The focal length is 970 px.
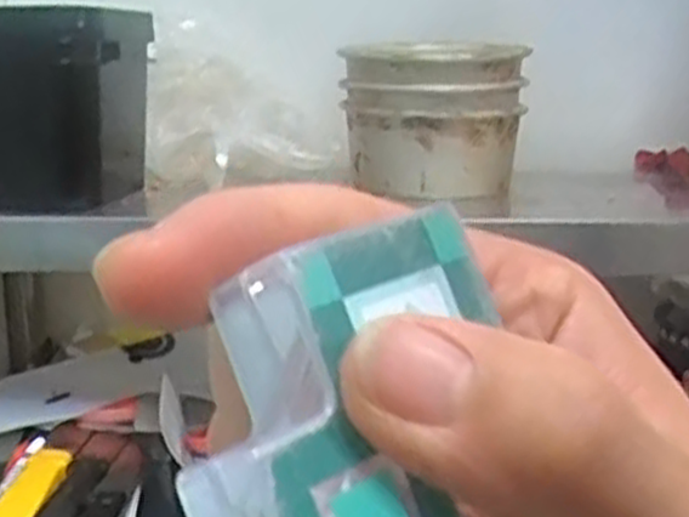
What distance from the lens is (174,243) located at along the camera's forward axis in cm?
13.4

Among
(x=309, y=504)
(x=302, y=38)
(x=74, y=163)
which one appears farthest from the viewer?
(x=302, y=38)

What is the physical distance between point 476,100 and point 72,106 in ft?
1.011

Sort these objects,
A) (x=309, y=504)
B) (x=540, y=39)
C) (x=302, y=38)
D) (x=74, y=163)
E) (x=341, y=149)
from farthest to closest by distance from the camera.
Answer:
(x=302, y=38) > (x=341, y=149) > (x=74, y=163) > (x=540, y=39) > (x=309, y=504)

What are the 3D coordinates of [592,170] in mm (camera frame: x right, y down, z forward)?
(192, -68, 745)

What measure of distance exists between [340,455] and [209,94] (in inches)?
34.06

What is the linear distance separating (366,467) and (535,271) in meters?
0.062

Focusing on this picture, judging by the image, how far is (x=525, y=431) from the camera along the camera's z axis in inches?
4.87

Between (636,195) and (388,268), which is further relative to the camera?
(636,195)

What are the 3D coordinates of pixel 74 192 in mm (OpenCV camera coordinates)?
(-211, -52, 766)

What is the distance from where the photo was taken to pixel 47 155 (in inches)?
29.72

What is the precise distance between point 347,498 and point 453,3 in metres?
0.720

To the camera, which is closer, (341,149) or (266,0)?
(341,149)

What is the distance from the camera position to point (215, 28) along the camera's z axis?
3.608ft

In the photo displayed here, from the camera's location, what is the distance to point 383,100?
2.563 feet

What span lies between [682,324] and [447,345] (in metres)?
0.763

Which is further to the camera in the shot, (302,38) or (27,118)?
(302,38)

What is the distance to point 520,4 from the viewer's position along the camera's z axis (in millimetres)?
698

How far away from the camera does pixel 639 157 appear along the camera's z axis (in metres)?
0.661

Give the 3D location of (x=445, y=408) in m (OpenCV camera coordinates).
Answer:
(0.013, 0.019, 0.125)

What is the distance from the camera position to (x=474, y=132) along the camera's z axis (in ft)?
2.537

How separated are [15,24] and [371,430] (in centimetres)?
66.7

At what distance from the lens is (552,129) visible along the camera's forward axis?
758 mm
